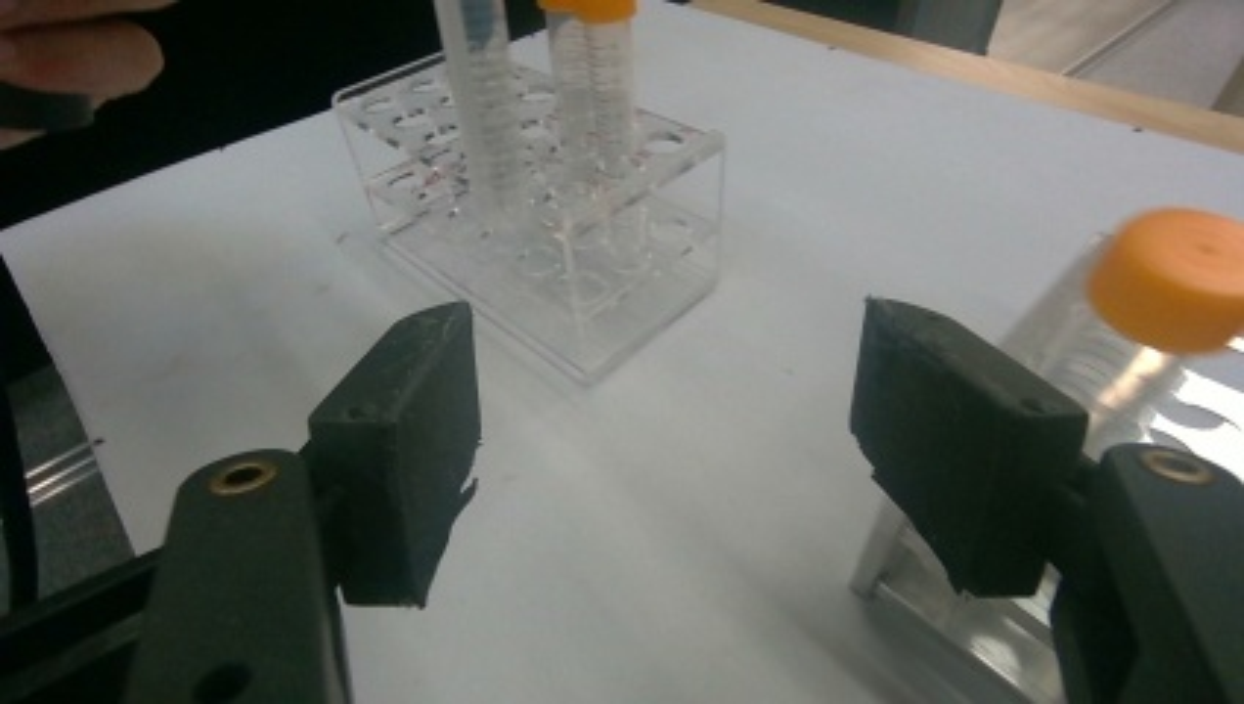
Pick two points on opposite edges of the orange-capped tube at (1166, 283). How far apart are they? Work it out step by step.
Real size: about 2.1 cm
Edges: (1166, 209), (1166, 350)
Size in pixels = 350 - 209 = 141 px
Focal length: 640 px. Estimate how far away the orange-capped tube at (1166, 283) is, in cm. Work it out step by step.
Depth = focal length * real size / size in pixels = 640 * 2.1 / 141 = 9.5 cm
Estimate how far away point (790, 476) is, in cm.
21.4
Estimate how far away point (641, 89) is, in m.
0.428
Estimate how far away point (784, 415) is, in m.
0.232
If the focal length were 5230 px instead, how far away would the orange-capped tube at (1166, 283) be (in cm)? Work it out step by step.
Depth = focal length * real size / size in pixels = 5230 * 2.1 / 141 = 77.9 cm
